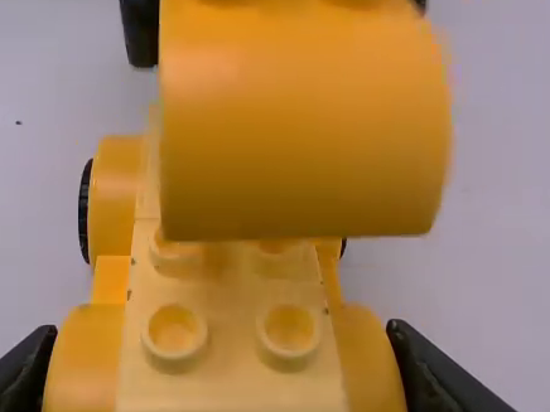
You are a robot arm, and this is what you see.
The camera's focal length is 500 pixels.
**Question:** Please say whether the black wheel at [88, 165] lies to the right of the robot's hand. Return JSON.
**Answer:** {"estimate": false}

